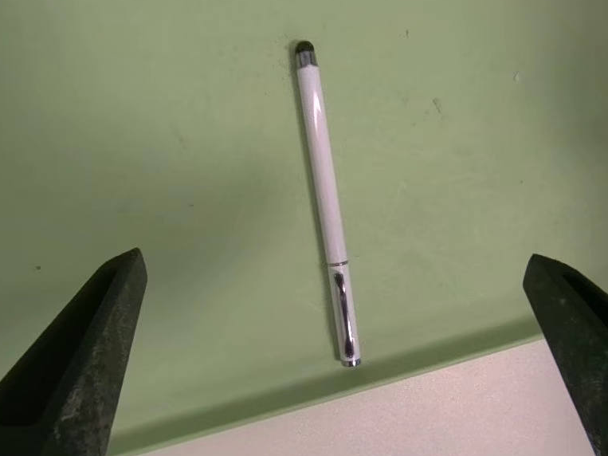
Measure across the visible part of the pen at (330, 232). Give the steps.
Physical size ≈ 14.0 cm
Edges: (302, 41), (351, 367)
Size in pixels = √((351 - 302)² + (367 - 41)²) = 330 px
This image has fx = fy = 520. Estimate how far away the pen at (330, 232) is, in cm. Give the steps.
Depth = focal length · physical size / size in pixels = 520 · 14.0 / 330 = 22.1 cm
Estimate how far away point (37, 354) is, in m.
0.087
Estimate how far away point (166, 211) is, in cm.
21.7
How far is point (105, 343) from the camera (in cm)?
9.6
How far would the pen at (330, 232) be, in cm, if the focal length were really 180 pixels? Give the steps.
Depth = focal length · physical size / size in pixels = 180 · 14.0 / 330 = 7.6 cm
